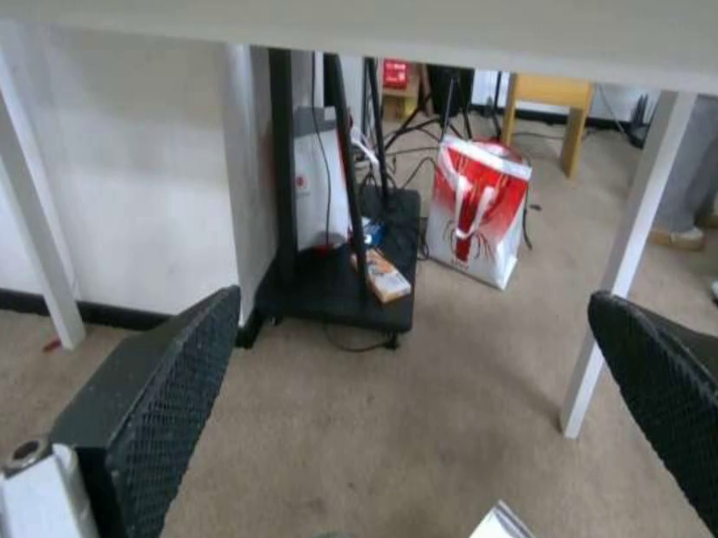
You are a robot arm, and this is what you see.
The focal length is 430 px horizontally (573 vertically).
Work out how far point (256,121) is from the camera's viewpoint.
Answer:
I'd say 41.0 in.
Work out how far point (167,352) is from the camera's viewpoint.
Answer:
I'd say 3.2 in.
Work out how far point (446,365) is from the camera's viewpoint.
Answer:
I'd say 42.6 in.
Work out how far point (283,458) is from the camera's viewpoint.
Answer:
I'd say 34.2 in.
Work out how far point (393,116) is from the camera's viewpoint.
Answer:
I'd say 99.8 in.
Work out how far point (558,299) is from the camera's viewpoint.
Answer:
I'd say 51.9 in.
